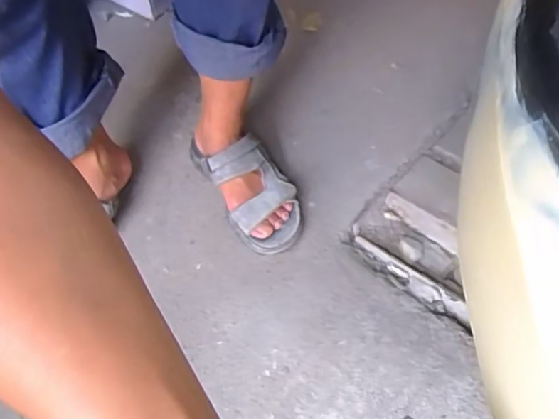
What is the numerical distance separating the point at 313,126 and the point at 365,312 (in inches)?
14.07

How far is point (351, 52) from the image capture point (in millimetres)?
1013

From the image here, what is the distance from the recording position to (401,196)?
78.2 centimetres

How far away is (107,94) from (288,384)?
43.1cm

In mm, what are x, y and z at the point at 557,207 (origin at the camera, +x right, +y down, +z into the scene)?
(128, 0, 244)

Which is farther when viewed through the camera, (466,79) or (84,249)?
(466,79)

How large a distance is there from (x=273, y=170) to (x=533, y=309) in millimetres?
546

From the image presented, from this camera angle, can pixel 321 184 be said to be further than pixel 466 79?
No

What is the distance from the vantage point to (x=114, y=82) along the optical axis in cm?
65.7

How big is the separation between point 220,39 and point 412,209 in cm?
37.1

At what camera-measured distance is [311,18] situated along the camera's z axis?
1045 millimetres

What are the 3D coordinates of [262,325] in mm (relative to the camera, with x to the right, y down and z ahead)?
(-23, 152, 654)

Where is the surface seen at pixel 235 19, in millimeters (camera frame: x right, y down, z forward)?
(-52, -217, 592)

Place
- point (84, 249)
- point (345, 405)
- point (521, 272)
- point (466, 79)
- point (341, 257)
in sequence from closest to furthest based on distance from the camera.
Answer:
point (84, 249), point (521, 272), point (345, 405), point (341, 257), point (466, 79)

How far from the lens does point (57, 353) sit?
19.1cm

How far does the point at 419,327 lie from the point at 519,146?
1.486ft

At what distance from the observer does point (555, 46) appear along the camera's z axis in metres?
0.27

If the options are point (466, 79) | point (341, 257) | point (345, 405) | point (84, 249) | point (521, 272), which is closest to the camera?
point (84, 249)

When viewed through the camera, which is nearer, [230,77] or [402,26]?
[230,77]

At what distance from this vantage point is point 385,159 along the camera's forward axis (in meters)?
0.84

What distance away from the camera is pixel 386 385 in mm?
627

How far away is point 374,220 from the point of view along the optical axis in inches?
30.85

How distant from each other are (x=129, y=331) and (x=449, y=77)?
0.89 meters
